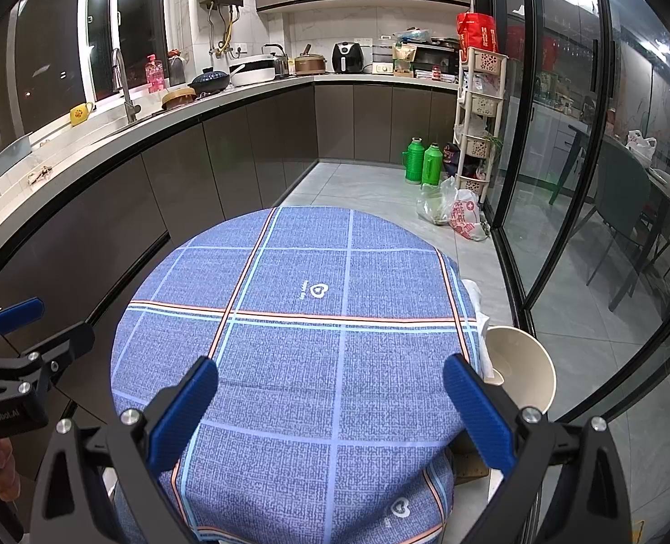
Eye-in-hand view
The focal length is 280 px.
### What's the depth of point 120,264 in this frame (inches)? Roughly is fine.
About 27 in.

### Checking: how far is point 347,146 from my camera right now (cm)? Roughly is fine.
Approximately 225 cm.

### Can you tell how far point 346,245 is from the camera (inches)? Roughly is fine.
Looks like 19 in.

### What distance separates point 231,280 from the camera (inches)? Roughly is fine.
Roughly 17 in.

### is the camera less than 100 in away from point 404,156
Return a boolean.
True

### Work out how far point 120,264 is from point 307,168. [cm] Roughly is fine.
That's roughly 176 cm.

